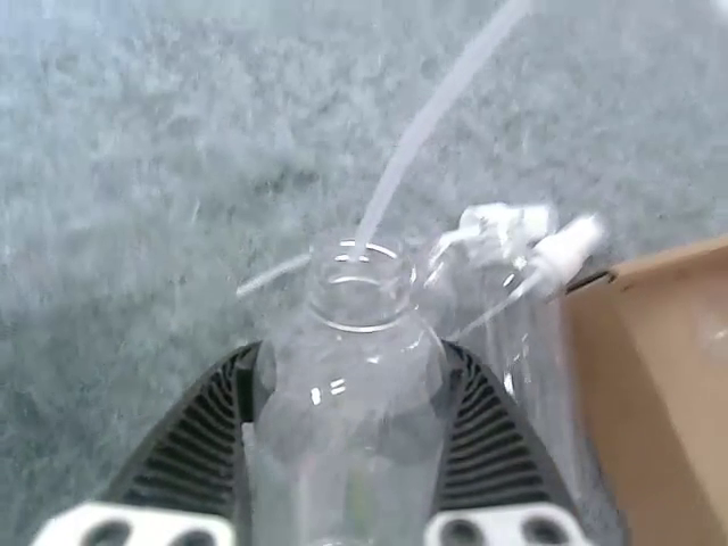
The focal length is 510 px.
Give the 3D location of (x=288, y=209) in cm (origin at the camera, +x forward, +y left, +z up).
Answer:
(22.4, 3.7, 2.8)

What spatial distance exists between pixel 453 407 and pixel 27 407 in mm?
151

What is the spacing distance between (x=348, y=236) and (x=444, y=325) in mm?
58

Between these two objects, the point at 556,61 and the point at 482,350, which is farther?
the point at 556,61

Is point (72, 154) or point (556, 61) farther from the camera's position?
point (556, 61)

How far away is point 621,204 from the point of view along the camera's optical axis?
27.9 centimetres

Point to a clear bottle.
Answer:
(358, 342)

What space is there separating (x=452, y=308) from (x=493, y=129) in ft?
0.378

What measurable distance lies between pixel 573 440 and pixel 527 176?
0.132 meters

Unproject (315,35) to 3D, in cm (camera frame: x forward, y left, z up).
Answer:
(26.2, 3.0, 12.1)

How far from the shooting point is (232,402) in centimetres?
10.7

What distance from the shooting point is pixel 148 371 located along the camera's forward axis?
0.189 m

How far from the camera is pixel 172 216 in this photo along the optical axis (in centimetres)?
21.0

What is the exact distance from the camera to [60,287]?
19.1 centimetres

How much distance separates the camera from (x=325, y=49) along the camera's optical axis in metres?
0.261

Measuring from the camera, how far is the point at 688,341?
0.887 ft

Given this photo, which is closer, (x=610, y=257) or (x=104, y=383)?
(x=104, y=383)

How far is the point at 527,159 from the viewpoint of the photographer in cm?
27.2
